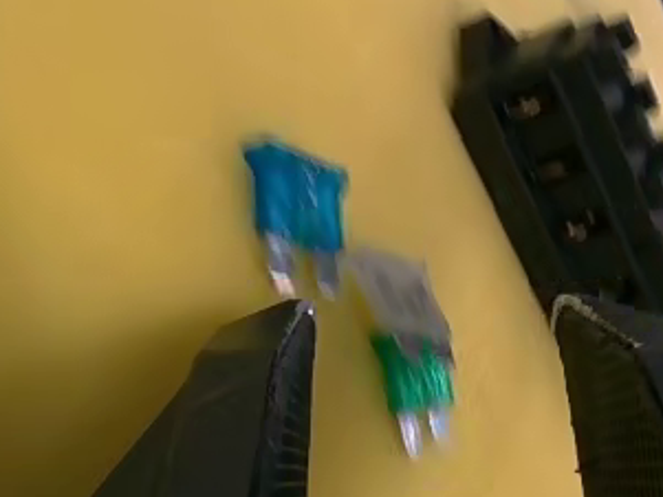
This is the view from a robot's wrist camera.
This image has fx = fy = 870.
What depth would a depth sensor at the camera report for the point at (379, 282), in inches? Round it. about 5 inches
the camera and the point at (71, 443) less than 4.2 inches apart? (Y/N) Y
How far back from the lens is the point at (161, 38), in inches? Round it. about 4 inches
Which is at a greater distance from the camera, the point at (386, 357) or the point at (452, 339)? the point at (452, 339)
